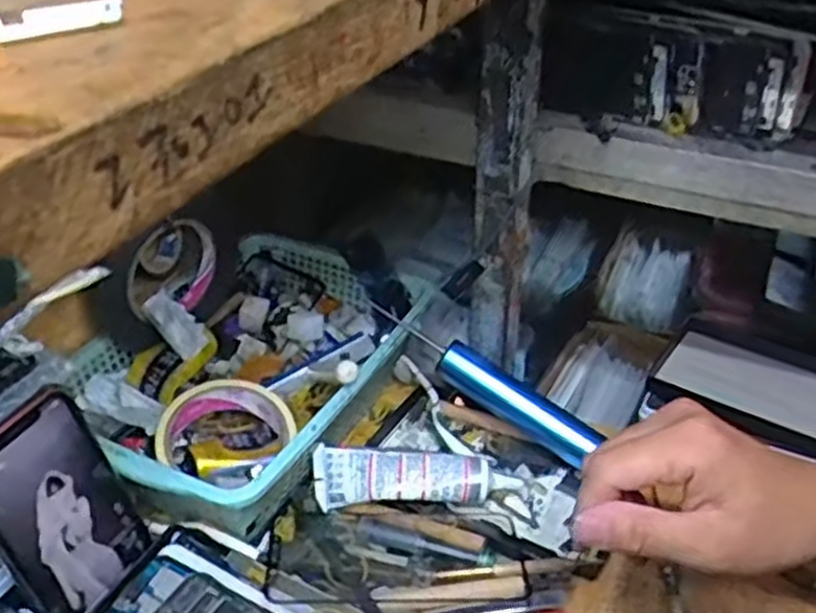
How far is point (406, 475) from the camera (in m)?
0.531
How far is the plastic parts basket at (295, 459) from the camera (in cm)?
61.2
